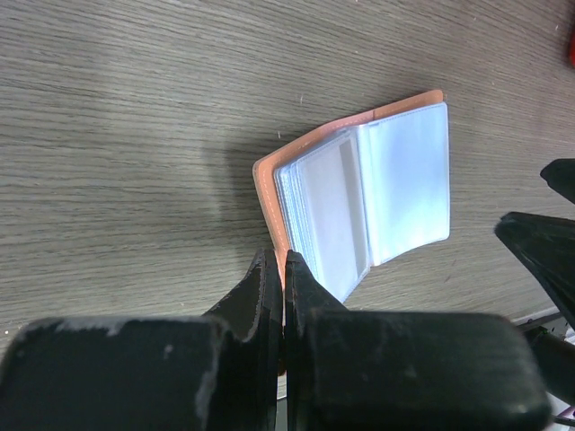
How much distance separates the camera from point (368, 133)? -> 8.2 in
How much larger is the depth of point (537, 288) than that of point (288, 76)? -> 9.1 in
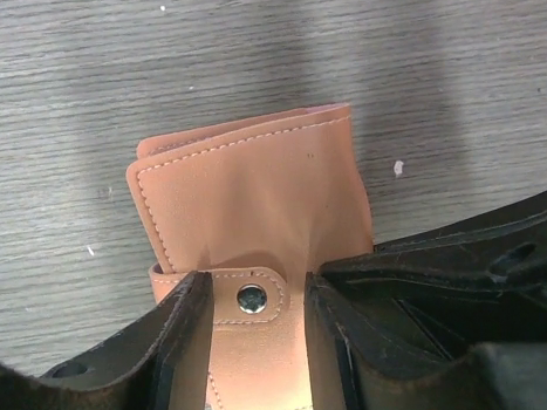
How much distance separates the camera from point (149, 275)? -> 6.5 in
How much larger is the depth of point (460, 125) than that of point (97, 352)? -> 3.2 in
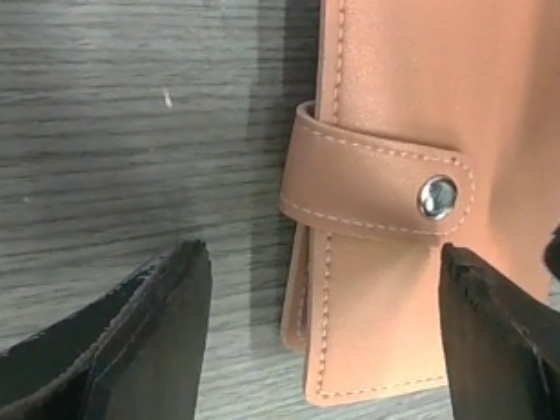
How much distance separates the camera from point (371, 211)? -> 5.8 in
